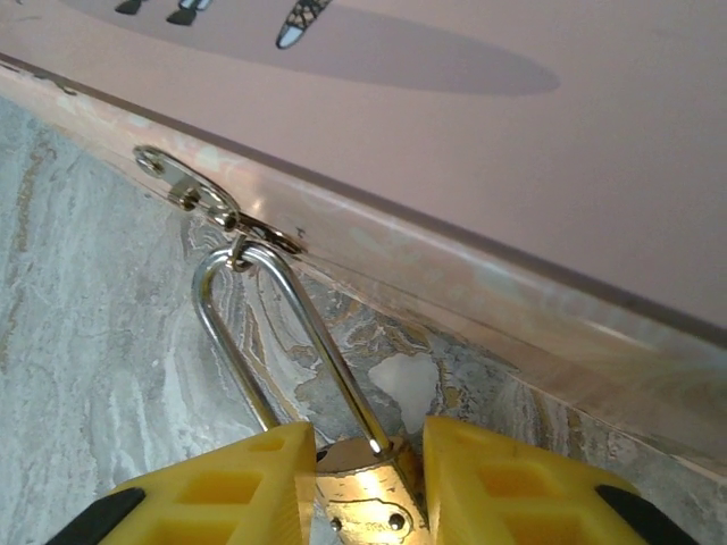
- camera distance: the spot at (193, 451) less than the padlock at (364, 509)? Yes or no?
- no
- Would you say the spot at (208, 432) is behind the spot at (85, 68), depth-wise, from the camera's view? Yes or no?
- yes
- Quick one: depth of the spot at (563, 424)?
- 0.109 metres
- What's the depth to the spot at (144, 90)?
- 0.067 metres
